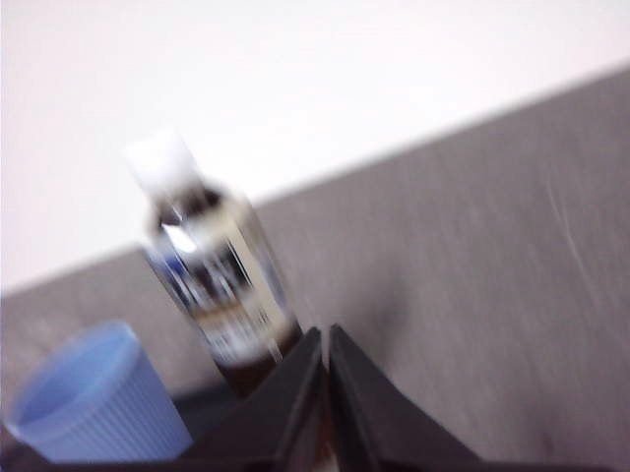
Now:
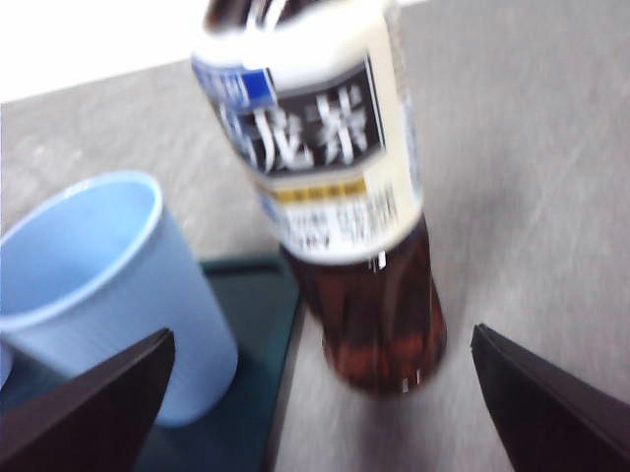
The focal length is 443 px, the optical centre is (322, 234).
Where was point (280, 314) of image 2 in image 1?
hidden
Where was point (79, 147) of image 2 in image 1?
[74, 318]
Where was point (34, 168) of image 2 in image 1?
[36, 340]
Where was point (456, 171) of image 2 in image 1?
[363, 294]
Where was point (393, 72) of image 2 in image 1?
[248, 250]
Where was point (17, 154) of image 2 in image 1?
[20, 331]
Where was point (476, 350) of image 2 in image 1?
on the gripper
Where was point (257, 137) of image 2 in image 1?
[181, 291]
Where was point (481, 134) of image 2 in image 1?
[381, 265]
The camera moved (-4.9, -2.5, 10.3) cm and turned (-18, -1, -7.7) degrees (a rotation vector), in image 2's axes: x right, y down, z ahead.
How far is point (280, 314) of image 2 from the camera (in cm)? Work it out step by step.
Match in image 1: hidden, so can't triangulate
Estimated depth ≈ 26.3 cm
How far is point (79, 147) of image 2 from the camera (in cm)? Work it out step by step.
Match in image 1: (74, 318)
Lens distortion: small
With the camera's turn undone = (74, 318) rotated by (18, 1, 7.7) degrees = (84, 145)
Shift in x = 84 − 79 = 5 px, too small to triangulate
Estimated depth ≈ 51.9 cm
